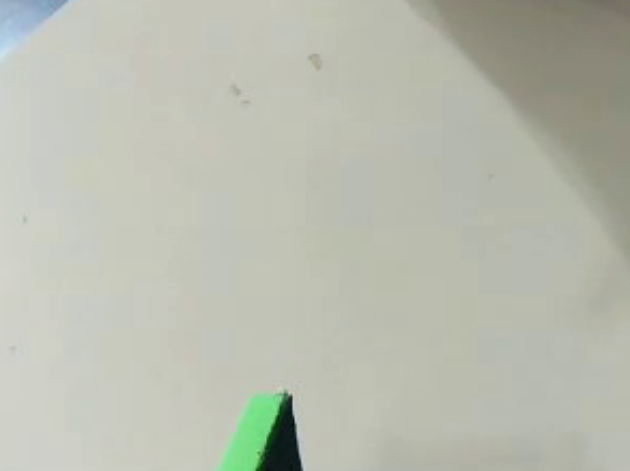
Is the spot at (469, 358) more than 40 inches from where the picture was taken? True or false? Answer: False
Estimate, in the real 3D scene, the distance from the spot at (82, 41) to the spot at (551, 151). Answer: 14.2 inches
Measured from the camera, is the spot at (603, 355) farther than the spot at (181, 37)? True or false? Answer: False
